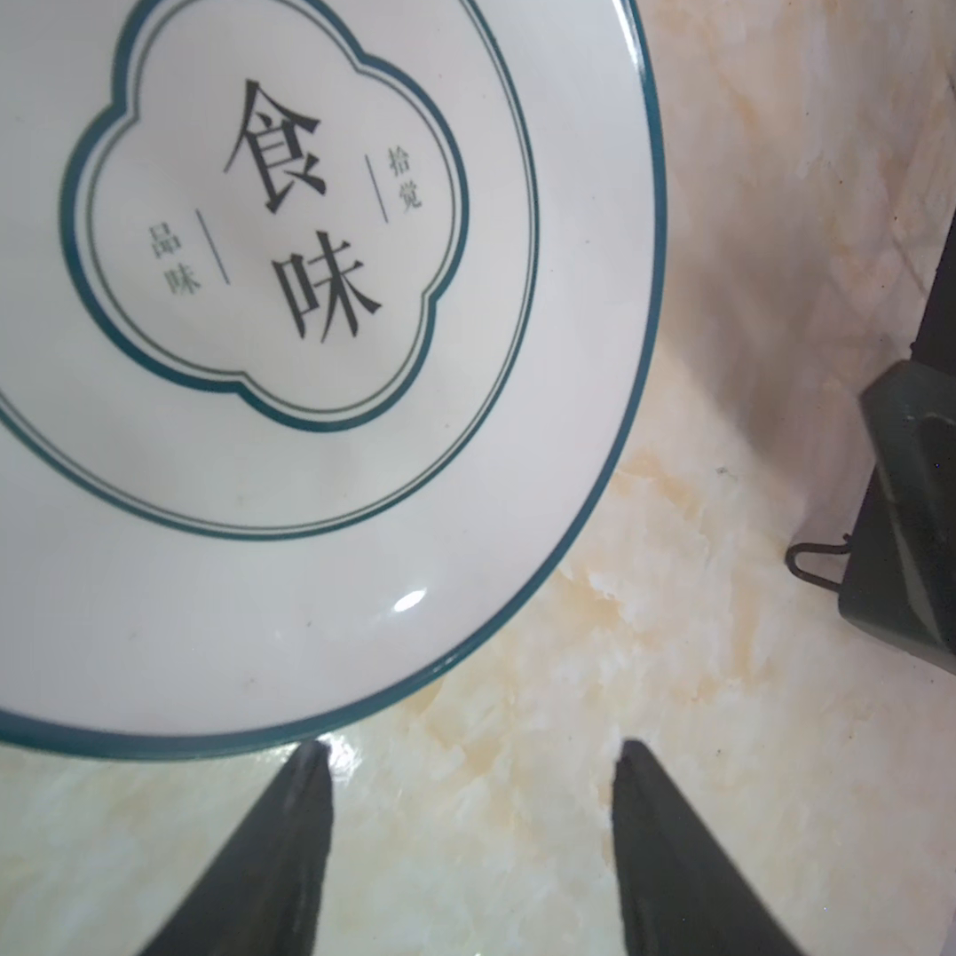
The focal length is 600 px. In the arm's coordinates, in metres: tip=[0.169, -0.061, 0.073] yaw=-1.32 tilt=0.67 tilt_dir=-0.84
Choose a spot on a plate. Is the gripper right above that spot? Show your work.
Plate: pixel (149, 278)
Going straight down, the gripper lands at: (328, 641)
Error right in the picture ≈ -0.028 m
Error up in the picture ≈ 0.074 m
Picture right, in the arm's axes = (cos(yaw), sin(yaw)) = (cos(-1.32), sin(-1.32)) = (0.248, -0.969)
Picture up, in the arm's axes = (-sin(yaw), cos(yaw)) = (0.969, 0.248)
Move = error right * picture right + error up * picture up = -0.028 * (0.248, -0.969) + 0.074 * (0.969, 0.248) = (0.065, 0.045) m
Target = tip + move = (0.169, -0.061) + (0.065, 0.045) = (0.234, -0.016) m
Length of the move = sqrt(0.065^2 + 0.045^2) = 0.079 m
Lined up (within 0.02 m)? 0.079 >= 0.02, so no
